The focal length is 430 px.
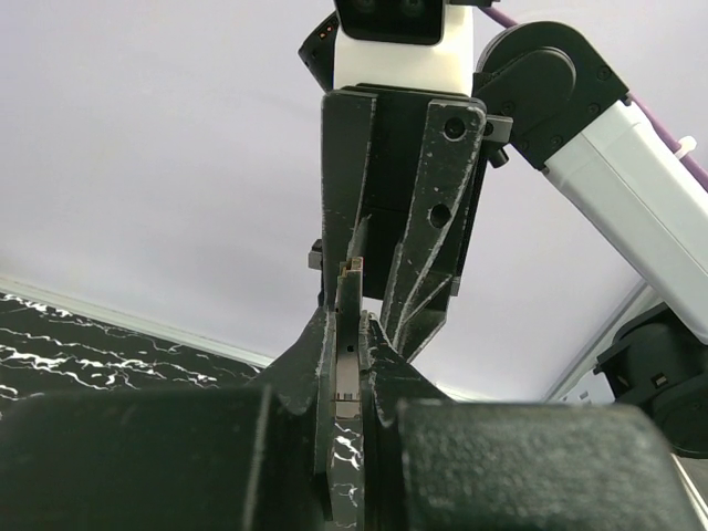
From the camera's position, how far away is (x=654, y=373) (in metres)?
0.303

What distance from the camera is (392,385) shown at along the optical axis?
86 millimetres

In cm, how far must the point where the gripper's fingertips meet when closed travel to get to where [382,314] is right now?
2.1

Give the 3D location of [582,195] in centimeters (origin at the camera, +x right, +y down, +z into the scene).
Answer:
(13.1, -4.3, 24.8)

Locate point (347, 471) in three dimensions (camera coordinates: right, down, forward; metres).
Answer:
(-0.011, 0.277, 0.587)

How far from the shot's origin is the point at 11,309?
629 mm

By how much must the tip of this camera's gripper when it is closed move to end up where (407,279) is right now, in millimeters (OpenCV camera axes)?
(22, -16, 14)

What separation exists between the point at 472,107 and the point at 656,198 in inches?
6.08

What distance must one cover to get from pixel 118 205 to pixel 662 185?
0.659 metres

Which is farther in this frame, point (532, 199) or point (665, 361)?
point (532, 199)

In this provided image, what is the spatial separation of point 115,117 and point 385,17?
537mm

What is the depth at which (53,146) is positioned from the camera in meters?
0.597

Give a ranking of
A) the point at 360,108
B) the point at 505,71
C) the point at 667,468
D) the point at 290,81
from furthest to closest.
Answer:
the point at 290,81
the point at 505,71
the point at 360,108
the point at 667,468

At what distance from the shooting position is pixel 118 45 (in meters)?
0.527

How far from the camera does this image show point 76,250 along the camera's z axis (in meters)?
0.681

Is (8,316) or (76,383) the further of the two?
(8,316)

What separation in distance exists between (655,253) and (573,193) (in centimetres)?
6.6

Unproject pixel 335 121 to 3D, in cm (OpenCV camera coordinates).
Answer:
(-0.8, -5.9, 17.0)

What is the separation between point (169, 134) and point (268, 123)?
137 mm

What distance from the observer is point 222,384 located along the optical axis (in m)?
0.641

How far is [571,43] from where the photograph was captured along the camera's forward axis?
21.1cm

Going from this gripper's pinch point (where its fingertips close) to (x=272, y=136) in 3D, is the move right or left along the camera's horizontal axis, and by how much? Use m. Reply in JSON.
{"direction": "left", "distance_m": 0.109}

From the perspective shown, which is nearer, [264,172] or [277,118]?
[277,118]

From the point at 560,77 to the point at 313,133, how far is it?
40.1cm

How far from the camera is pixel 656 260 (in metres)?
0.260

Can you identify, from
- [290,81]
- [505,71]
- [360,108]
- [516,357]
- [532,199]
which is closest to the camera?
[360,108]

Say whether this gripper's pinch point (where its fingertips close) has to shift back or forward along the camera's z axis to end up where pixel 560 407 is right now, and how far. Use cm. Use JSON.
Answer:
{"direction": "back", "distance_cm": 11.4}
